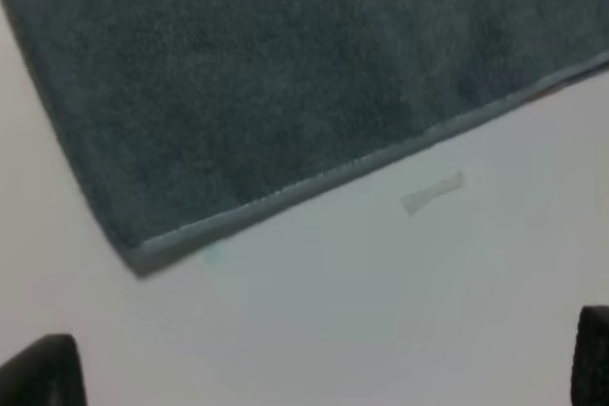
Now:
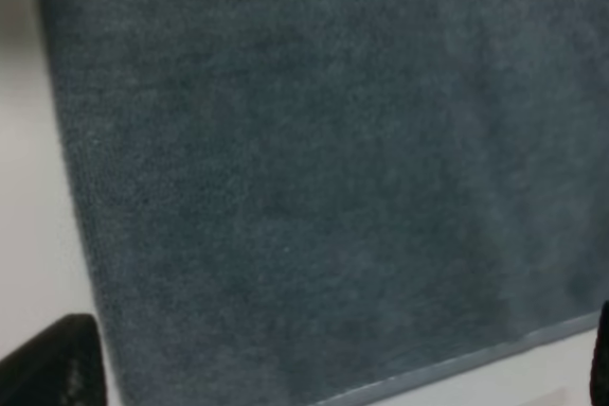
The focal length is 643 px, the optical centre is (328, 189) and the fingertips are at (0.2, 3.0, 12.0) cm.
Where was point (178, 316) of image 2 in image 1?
[130, 140]
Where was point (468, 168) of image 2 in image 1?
out of view
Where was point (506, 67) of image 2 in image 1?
out of view
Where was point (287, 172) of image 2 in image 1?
[205, 12]
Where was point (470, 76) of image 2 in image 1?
out of view
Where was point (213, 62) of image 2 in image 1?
out of view
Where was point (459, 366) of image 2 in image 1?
[375, 161]
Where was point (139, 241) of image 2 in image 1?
[85, 79]
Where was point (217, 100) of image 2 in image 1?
out of view
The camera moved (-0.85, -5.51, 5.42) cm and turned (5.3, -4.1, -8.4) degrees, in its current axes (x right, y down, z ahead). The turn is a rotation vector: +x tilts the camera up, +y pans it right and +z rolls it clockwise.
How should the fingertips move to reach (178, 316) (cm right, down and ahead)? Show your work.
Match in image 1: (130, 140)
Lens distortion: small
Without the rotation = (130, 140) rotated by (-5.3, 4.1, 8.4) degrees = (185, 175)
Shift in y = 175 - 316 = -141 px
Pixels from centre = 175 - 189 = -14 px
Depth = (focal length * move down - pixels from centre * move ahead) / shift = (643 * (-5.51) - (-14) * 5.42) / (-141) = (-3542.93 - (-75.88)) / (-141) = -3467.05 / (-141) = 24.6 cm
Right of the camera = (x - centre x) * depth / focal length = (178 - 328) * 24.6 / 643 = -5.7 cm
Down from the camera = (y - centre y) * depth / focal length = (316 - 189) * 24.6 / 643 = 4.9 cm
From the fingertips = (right, down, depth) - fingertips = (-5.7, 4.9, 24.6) - (0.2, 3.0, 12.0) = (-5.9, 1.9, 12.6) cm
Would closing now pinch that exact spot? no
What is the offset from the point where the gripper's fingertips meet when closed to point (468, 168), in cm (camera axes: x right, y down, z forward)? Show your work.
Match in image 1: out of view, so can't triangulate
Estimated depth: about 29.1 cm
Right of the camera = (x - centre x) * depth / focal length = (468 - 328) * 29.1 / 643 = 6.3 cm
Down from the camera = (y - centre y) * depth / focal length = (168 - 189) * 29.1 / 643 = -1.0 cm
From the fingertips = (right, down, depth) - fingertips = (6.3, -1.0, 29.1) - (0.2, 3.0, 12.0) = (6.1, -4.0, 17.1) cm
Would closing now pinch that exact spot? no
